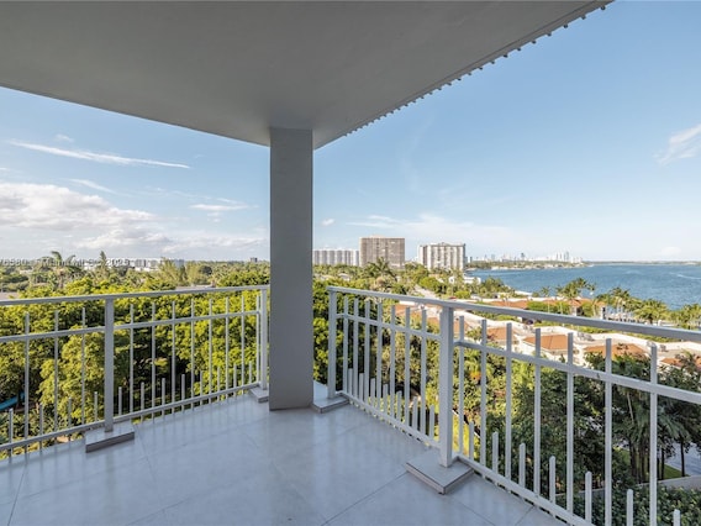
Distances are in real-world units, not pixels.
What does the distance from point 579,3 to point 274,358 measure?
315 cm

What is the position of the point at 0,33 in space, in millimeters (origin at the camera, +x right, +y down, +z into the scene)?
(-1849, -1213, 1767)

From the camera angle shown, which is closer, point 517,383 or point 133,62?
point 133,62

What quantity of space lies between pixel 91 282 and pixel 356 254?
1596 centimetres

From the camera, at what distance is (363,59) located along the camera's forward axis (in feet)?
6.42

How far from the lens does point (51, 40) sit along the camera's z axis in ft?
5.96

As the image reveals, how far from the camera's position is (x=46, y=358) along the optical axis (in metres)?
12.9

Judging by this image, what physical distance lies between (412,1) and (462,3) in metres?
0.24

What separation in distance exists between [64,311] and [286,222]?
1431 centimetres

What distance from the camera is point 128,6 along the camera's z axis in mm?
1572

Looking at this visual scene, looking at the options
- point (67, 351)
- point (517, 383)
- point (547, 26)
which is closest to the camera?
point (547, 26)

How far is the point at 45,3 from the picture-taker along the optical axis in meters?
1.57

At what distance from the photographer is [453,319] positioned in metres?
2.09

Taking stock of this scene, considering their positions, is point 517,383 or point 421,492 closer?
point 421,492

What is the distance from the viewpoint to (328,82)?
221 cm

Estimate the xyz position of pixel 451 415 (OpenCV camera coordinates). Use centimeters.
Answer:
(67, 101, 206)

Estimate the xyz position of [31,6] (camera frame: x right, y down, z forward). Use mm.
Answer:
(-1526, -1229, 1593)

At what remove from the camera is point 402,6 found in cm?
153

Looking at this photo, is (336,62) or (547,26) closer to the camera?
(547,26)

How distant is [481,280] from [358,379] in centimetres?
2306

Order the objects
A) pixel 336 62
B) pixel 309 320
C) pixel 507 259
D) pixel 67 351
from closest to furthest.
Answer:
pixel 336 62 < pixel 309 320 < pixel 67 351 < pixel 507 259

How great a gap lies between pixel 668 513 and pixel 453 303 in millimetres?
7025

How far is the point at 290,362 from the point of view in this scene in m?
2.98
